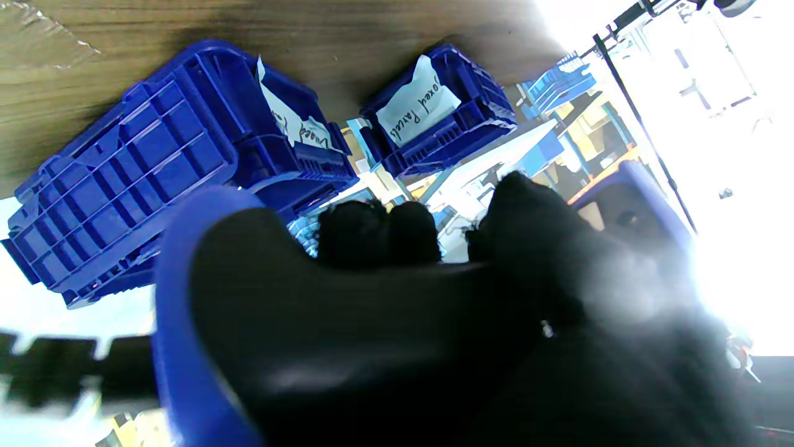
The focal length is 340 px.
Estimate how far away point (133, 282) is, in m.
0.397
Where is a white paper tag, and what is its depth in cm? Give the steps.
Location: (423, 103)
Opposite edges: (381, 125), (439, 82)
Span in pixels = sqrt((439 - 381)^2 + (125 - 82)^2) = 72 px
True span: about 12.2 cm
Distance = focal length * true span / span in pixels = 340 * 12.2 / 72 = 57.6 cm
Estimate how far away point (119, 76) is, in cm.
28.9
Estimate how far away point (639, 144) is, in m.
1.079
